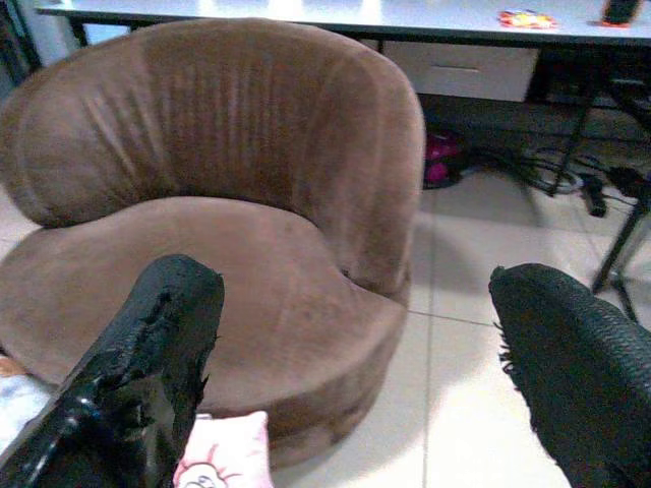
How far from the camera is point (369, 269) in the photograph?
708 mm

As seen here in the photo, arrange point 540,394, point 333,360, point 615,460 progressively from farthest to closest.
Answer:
point 333,360, point 540,394, point 615,460

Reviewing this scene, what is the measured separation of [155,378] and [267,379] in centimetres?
56.6

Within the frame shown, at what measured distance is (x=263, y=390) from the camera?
59.3 cm

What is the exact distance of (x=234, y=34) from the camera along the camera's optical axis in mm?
890

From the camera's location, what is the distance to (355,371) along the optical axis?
25.87 inches

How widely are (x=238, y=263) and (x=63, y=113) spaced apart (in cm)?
48.2

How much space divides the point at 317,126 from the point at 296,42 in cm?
19.1

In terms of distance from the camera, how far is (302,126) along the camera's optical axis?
0.84m

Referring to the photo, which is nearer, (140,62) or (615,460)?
(615,460)

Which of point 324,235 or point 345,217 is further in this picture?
point 324,235

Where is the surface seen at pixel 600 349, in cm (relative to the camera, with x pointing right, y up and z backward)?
(4.5, -1.8, -6.8)

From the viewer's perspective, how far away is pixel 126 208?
94.4 centimetres

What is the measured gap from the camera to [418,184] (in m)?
0.65

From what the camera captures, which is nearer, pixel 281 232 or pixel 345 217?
pixel 345 217

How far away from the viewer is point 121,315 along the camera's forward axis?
0.233ft

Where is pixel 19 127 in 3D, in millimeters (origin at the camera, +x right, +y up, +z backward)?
(-588, 218, -806)

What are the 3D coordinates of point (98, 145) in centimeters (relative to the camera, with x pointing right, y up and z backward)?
(-47.6, 19.9, -87.6)

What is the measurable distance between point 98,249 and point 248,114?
40.0 cm

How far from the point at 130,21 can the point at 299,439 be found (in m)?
1.06

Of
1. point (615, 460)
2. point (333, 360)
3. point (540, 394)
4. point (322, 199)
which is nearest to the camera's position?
point (615, 460)

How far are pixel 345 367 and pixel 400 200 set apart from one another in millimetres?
269

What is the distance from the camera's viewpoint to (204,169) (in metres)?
0.94
